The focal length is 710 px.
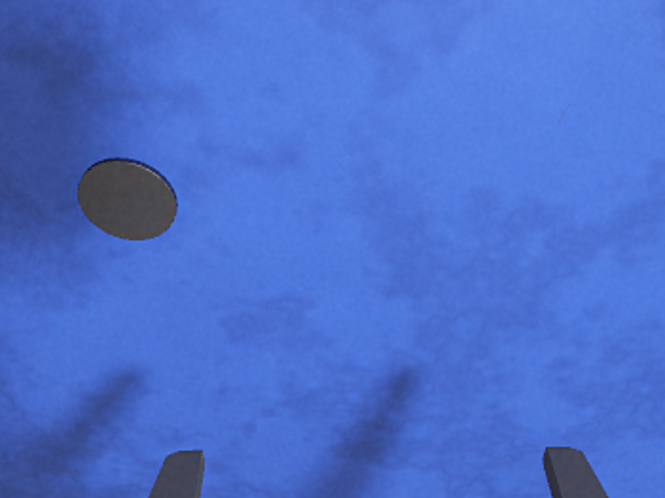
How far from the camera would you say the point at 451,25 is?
0.494ft

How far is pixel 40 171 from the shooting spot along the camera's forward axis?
176 millimetres

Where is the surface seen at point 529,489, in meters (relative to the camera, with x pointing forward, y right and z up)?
(0.263, 0.074, -0.091)

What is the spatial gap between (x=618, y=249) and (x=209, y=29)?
118 mm

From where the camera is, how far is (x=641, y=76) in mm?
157

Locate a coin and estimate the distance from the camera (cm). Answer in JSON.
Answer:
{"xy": [127, 199], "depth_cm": 17.8}

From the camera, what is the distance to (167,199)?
0.584 ft

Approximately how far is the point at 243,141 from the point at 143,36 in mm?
32

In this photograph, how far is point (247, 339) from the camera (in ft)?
0.698

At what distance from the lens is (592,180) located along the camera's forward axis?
0.174 meters

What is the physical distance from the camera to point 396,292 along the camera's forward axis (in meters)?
0.199

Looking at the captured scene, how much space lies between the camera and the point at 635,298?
0.654ft

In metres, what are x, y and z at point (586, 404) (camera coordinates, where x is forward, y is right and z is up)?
(0.230, 0.084, -0.051)
